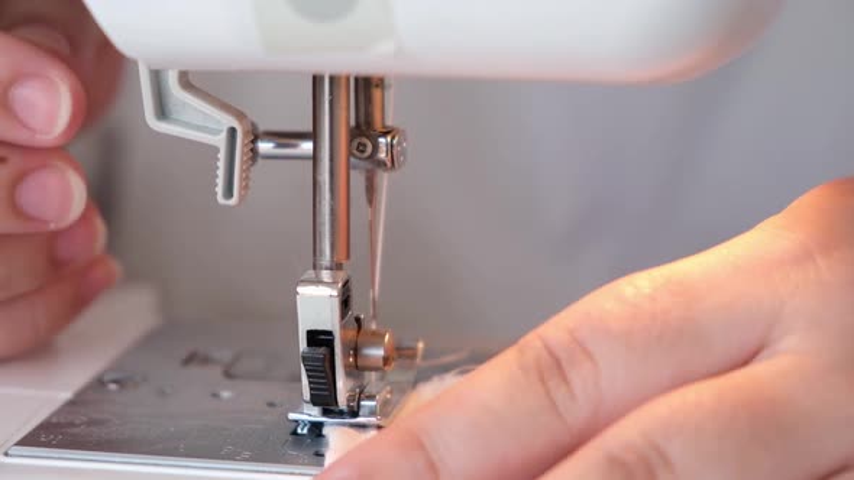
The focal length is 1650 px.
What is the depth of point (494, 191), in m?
0.420
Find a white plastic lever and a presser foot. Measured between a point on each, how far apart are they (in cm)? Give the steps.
White plastic lever: at (201, 126), depth ≈ 29.2 cm
Presser foot: at (368, 396), depth ≈ 30.4 cm
Gap in the image plane ≈ 5.7 cm
Depth gap = 30.4 - 29.2 = 1.2 cm
Straight-line distance = √(gap in the image plane² + depth gap²) = √(5.7² + 1.2²) = 5.8 cm
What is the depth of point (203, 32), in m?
0.268
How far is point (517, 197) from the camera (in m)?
0.419
